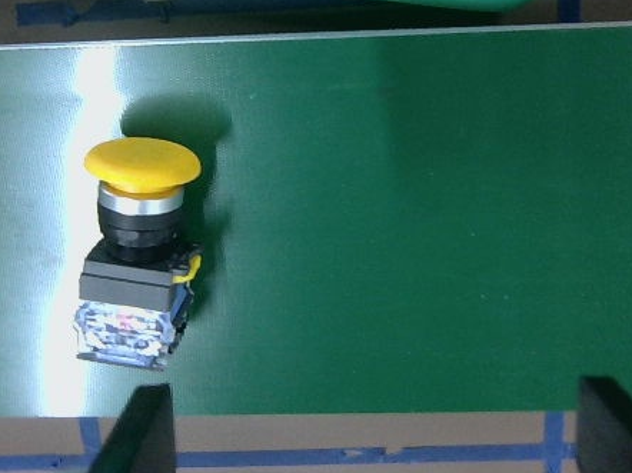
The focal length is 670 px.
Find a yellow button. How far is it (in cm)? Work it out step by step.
Location: (142, 166)
Opposite edges: (86, 167), (200, 167)
Size in the image = 200 − 86 = 114 px
True size ≈ 3.9 cm
Depth = focal length × true size / size in the image = 670 × 3.9 / 114 = 22.9 cm
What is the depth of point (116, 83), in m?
0.24
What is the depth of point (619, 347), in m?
0.26
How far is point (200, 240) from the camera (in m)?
0.25
